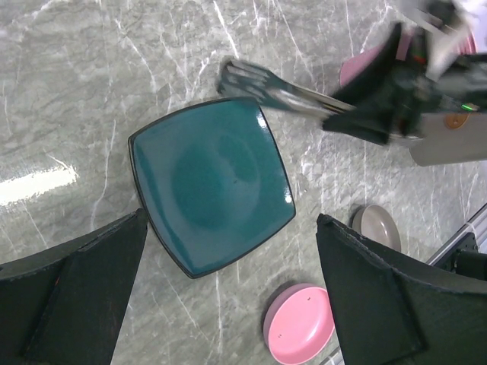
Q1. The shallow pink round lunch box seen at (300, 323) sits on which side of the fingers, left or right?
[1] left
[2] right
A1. [2]

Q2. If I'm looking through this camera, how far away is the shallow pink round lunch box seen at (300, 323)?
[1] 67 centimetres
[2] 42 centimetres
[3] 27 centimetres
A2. [2]

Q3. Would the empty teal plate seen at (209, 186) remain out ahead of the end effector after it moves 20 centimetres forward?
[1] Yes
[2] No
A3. [2]

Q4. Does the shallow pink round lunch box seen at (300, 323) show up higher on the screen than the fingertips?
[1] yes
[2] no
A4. [2]

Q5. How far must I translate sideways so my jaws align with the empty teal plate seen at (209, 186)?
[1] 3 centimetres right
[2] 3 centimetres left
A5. [2]

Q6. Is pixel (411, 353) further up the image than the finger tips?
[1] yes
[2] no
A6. [2]

